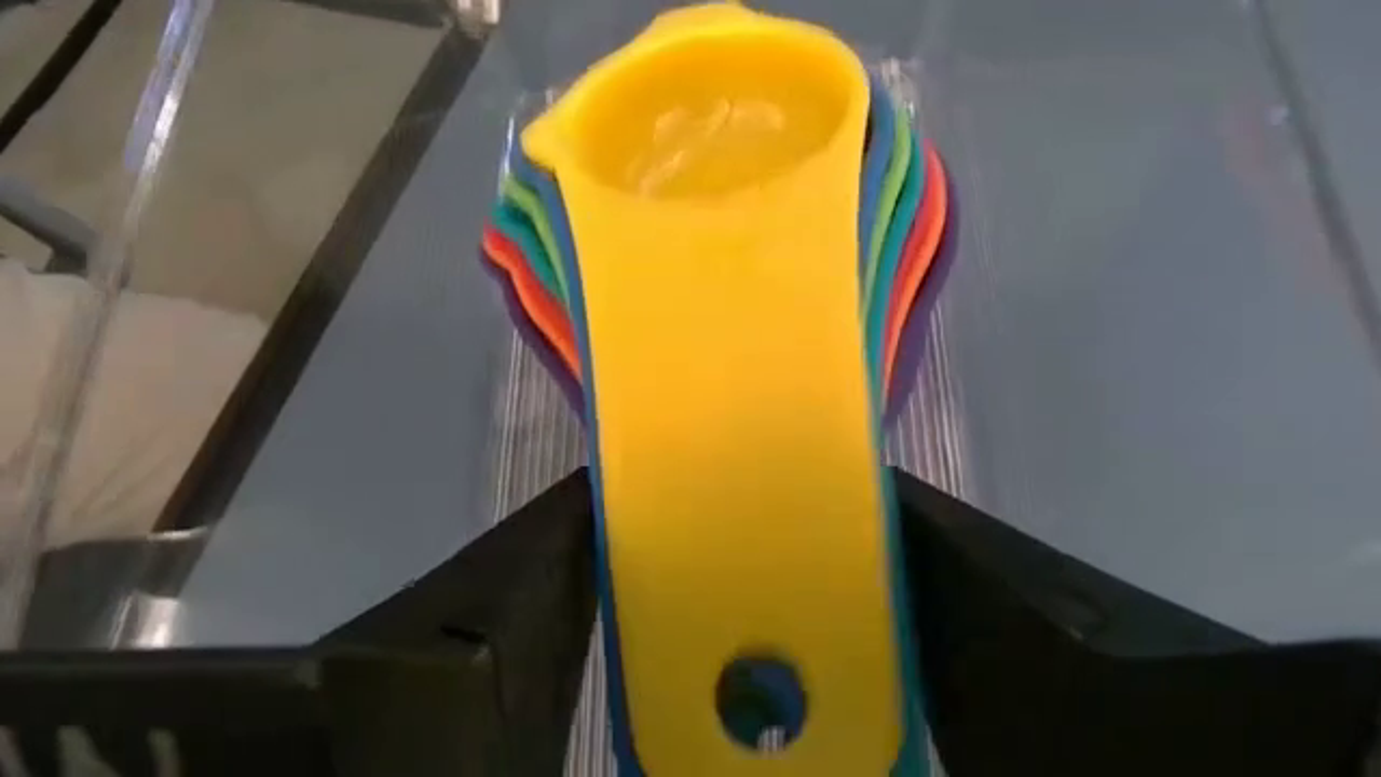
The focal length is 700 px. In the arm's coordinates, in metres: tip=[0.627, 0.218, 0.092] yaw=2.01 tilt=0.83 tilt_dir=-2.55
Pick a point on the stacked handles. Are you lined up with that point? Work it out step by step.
Stacked handles: pixel (745, 497)
Where the gripper would land, going straight down: (753, 510)
Error right in the image ≈ 0.000 m
Error up in the image ≈ -0.007 m
Image right, in the arm's axes = (cos(yaw), sin(yaw)) = (cos(2.01), sin(2.01)) = (-0.425, 0.905)
Image up, in the arm's axes = (-sin(yaw), cos(yaw)) = (-0.905, -0.425)
Move = error right × image right + error up × image up = 0.000 × (-0.425, 0.905) + (-0.007) × (-0.905, -0.425) = (0.006, 0.003) m
New position = tip + move = (0.627, 0.218) + (0.006, 0.003) = (0.633, 0.221) m
Length of the move = √(0.006² + 0.003²) = 0.007 m
Lined up (within 0.02 m)? 0.007 < 0.02, so yes
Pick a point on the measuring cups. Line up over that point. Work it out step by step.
Measuring cups: pixel (713, 152)
Where the gripper would land, going straight down: (753, 510)
Error right in the image ≈ -0.002 m
Error up in the image ≈ 0.043 m
Image right, in the arm's axes = (cos(yaw), sin(yaw)) = (cos(2.01), sin(2.01)) = (-0.425, 0.905)
Image up, in the arm's axes = (-sin(yaw), cos(yaw)) = (-0.905, -0.425)
Move = error right × image right + error up × image up = -0.002 × (-0.425, 0.905) + 0.043 × (-0.905, -0.425) = (-0.038, -0.020) m
New position = tip + move = (0.627, 0.218) + (-0.038, -0.020) = (0.589, 0.198) m
Length of the move = √((-0.038)² + (-0.020)²) = 0.043 m
Lined up to begin with (within 0.02 m)? 0.043 ≥ 0.02, so no
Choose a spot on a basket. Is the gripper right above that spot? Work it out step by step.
Basket: pixel (443, 357)
Where the gripper would land, going straight down: (753, 510)
Error right in the image ≈ -0.089 m
Error up in the image ≈ 0.063 m
Image right, in the arm's axes = (cos(yaw), sin(yaw)) = (cos(2.01), sin(2.01)) = (-0.425, 0.905)
Image up, in the arm's axes = (-sin(yaw), cos(yaw)) = (-0.905, -0.425)
Move = error right × image right + error up × image up = -0.089 × (-0.425, 0.905) + 0.063 × (-0.905, -0.425) = (-0.019, -0.107) m
New position = tip + move = (0.627, 0.218) + (-0.019, -0.107) = (0.608, 0.111) m
Length of the move = √((-0.019)² + (-0.107)²) = 0.109 m
Lined up (within 0.02 m)? 0.109 ≥ 0.02, so no
